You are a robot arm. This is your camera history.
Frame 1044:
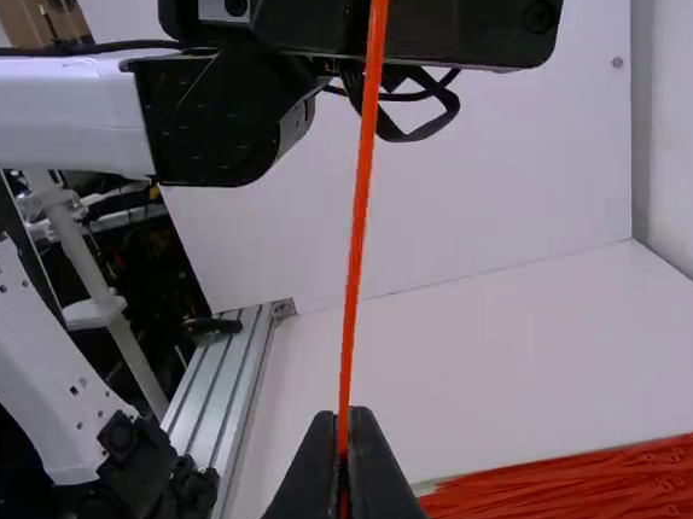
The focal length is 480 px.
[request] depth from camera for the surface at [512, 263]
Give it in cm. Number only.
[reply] 84.9
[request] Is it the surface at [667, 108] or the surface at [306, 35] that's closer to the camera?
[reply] surface at [306, 35]
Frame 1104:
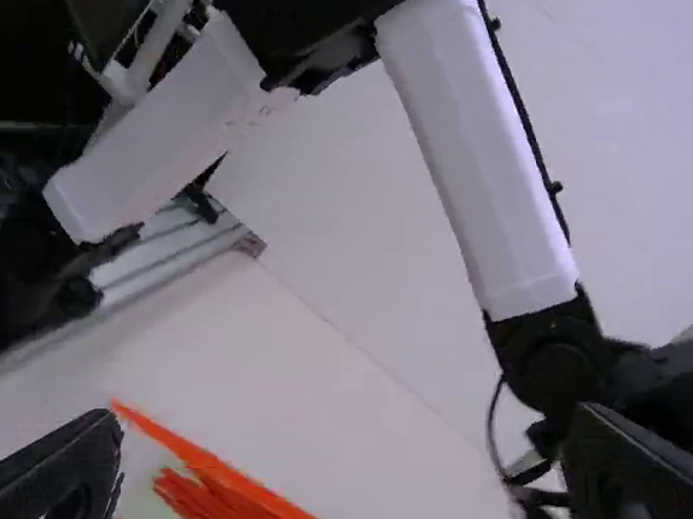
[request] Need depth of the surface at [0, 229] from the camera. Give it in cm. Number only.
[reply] 36.9
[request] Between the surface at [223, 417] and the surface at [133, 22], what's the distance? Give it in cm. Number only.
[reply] 62.8
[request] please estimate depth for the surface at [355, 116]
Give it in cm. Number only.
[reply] 77.6
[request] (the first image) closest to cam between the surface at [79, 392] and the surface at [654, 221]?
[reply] surface at [79, 392]
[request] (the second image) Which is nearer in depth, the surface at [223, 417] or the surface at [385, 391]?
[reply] surface at [223, 417]
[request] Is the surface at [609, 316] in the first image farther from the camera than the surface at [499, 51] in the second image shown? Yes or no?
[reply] Yes
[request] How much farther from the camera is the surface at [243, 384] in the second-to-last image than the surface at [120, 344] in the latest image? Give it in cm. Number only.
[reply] 15.2
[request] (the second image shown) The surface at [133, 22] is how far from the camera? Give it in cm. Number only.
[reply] 74.9
